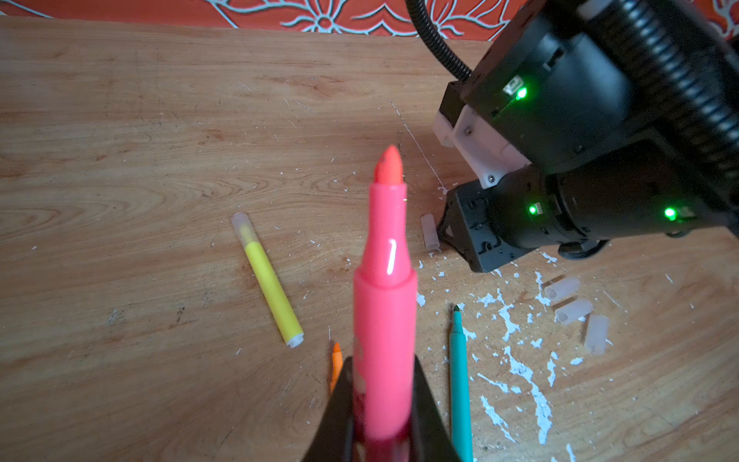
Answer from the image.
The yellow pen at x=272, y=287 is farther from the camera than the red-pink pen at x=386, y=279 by 17.8 cm.
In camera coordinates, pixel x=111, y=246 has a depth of 23.9 cm.
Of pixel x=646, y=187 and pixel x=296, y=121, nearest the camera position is pixel x=646, y=187.
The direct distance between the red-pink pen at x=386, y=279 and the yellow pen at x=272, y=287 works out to 20.6 cm.
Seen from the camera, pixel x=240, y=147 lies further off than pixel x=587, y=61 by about 22.4 cm.
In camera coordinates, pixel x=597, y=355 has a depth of 26.3 cm.
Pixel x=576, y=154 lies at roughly 11.5 cm from the camera.
